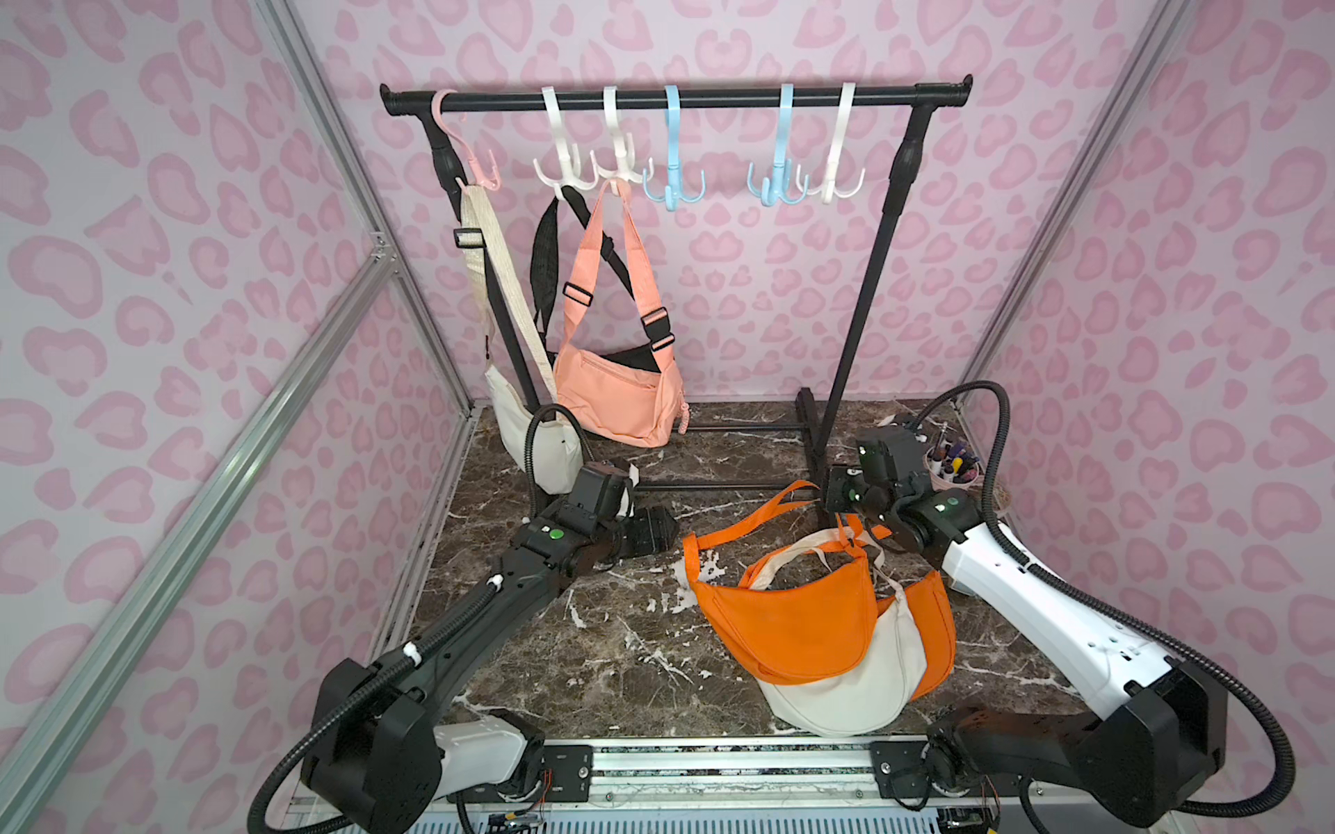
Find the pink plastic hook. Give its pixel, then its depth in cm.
(494, 183), 65.8 cm
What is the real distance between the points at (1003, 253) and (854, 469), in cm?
60.5
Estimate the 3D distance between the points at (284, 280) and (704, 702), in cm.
87.4
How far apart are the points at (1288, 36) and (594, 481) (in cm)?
94.8
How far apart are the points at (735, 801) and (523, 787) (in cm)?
29.2
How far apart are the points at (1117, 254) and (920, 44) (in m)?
0.448
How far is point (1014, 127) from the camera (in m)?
0.831
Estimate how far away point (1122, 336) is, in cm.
81.8
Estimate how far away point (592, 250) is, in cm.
74.3
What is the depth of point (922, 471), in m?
0.601
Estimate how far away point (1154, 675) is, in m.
0.412
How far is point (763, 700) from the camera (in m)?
0.809
